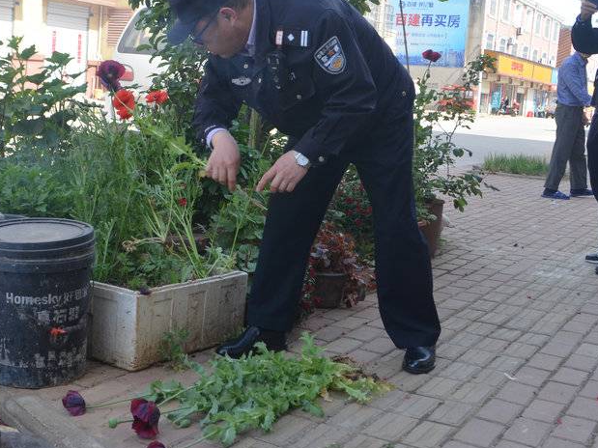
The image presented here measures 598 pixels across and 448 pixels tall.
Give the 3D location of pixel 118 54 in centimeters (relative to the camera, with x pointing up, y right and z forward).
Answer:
(198, -211, 953)

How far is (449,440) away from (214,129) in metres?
1.64

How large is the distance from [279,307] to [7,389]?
1.24 m

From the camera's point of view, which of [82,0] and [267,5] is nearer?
[267,5]

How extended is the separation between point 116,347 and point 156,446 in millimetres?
1084

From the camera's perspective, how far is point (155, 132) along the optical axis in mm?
3933

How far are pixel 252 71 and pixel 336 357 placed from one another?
4.57 feet

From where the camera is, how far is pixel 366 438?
123 inches

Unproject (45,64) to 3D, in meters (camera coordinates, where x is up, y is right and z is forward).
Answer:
(1.16, -1.83, 5.92)

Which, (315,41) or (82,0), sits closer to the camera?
(315,41)

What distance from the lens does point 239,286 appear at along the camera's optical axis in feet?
13.7

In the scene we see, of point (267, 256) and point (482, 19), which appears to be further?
point (482, 19)

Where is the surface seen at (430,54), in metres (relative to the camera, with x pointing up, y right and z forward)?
(1.41, 1.09, 6.76)

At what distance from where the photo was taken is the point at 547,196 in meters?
11.2

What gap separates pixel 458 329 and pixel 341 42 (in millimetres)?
2016

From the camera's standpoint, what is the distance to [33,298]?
3373mm

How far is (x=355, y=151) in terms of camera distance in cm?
374

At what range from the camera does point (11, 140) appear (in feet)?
16.1

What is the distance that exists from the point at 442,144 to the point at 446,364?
2.93 metres

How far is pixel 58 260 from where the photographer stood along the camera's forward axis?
3.35 meters

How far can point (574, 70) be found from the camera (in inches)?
425

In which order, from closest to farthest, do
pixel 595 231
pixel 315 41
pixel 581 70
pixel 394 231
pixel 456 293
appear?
1. pixel 315 41
2. pixel 394 231
3. pixel 456 293
4. pixel 595 231
5. pixel 581 70

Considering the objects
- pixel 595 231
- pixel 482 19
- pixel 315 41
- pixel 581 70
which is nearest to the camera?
pixel 315 41
